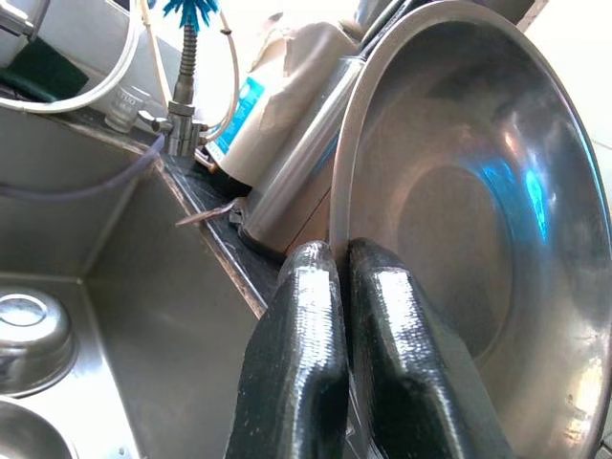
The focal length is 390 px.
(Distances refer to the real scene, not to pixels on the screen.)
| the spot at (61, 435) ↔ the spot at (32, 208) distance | 10.4 inches |
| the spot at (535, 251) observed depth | 8.0 inches |
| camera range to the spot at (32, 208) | 18.5 inches |
